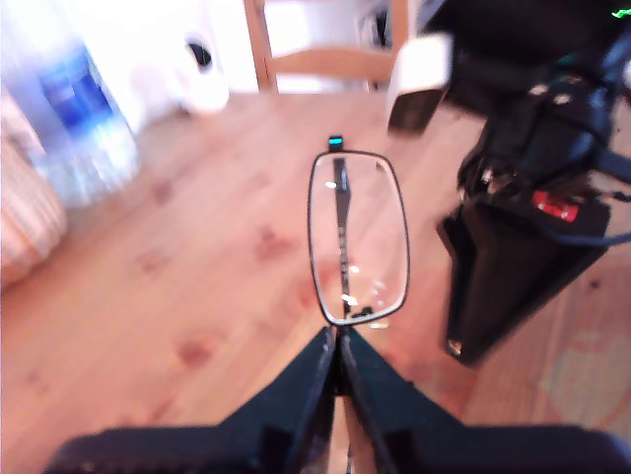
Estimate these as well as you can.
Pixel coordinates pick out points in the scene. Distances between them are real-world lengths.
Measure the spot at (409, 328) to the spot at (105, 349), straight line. about 26.6 cm
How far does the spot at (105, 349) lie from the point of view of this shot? about 39.5 cm
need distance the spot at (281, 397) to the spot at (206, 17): about 92.0 cm
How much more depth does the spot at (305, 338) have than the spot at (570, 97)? about 13.5 cm
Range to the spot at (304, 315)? about 37.4 cm
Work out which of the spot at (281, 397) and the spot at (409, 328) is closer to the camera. the spot at (281, 397)
